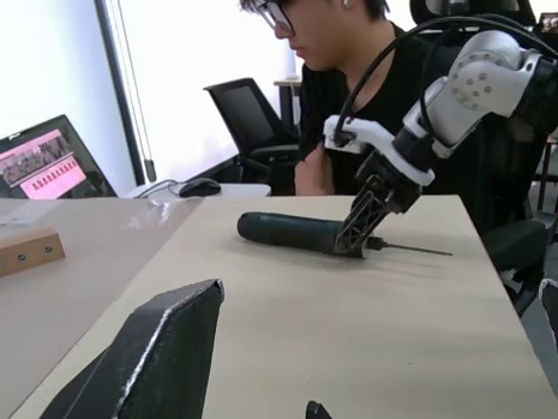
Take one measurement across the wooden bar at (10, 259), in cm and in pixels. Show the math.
Physical size ≈ 4.0 cm
Edges: (4, 237), (14, 273)
Apparent size = √((14 - 4)² + (273 - 237)²) = 37 px
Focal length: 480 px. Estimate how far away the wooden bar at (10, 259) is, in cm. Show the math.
Depth = focal length × physical size / apparent size = 480 × 4.0 / 37 = 51.9 cm
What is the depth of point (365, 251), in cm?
55.7
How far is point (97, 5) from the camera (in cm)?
138.2
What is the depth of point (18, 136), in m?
0.943
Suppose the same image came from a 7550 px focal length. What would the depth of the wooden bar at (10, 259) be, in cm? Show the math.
Depth = focal length × physical size / apparent size = 7550 × 4.0 / 37 = 816.2 cm
